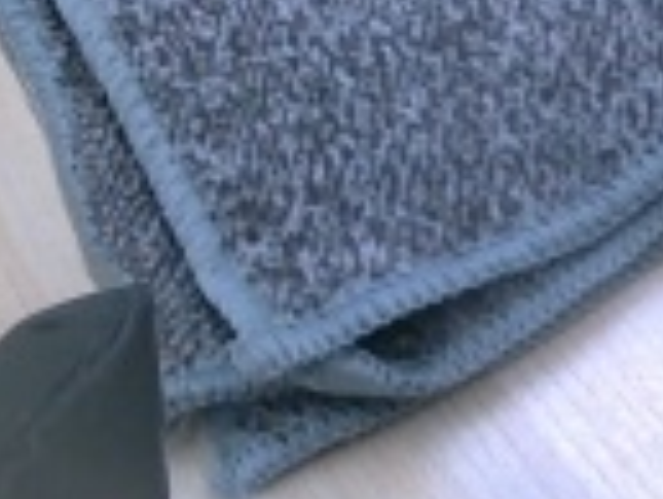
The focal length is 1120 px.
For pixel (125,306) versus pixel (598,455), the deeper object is pixel (598,455).
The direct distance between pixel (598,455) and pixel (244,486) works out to four centimetres.
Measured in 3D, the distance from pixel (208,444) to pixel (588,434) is five centimetres.
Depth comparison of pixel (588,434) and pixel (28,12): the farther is pixel (28,12).
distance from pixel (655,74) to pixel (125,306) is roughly eight centimetres
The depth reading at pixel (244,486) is fourteen centimetres.
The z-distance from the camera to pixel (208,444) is fifteen centimetres.
